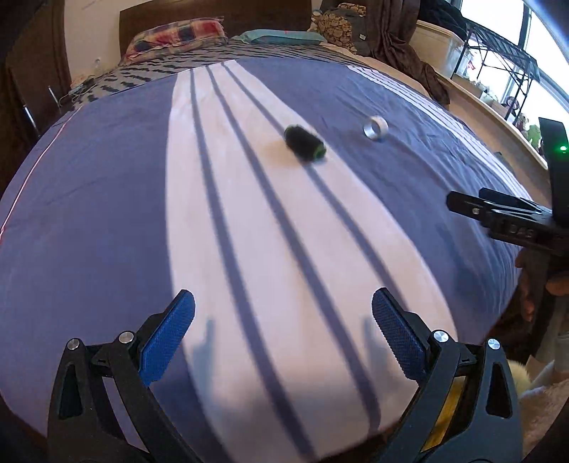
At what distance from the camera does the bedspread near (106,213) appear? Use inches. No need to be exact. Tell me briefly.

The bedspread near (106,213) has a depth from the camera of 7 in.

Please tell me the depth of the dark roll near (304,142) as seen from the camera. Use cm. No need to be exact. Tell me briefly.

The dark roll near (304,142) lies at roughly 24 cm from the camera.

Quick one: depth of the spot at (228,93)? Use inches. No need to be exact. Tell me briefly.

The spot at (228,93) appears at a camera distance of 15 in.

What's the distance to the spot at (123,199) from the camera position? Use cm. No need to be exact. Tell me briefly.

The range from the camera to the spot at (123,199) is 19 cm.

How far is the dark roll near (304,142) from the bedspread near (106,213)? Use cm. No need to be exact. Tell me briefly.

The distance of the dark roll near (304,142) from the bedspread near (106,213) is about 24 cm.

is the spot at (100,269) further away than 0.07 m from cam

yes

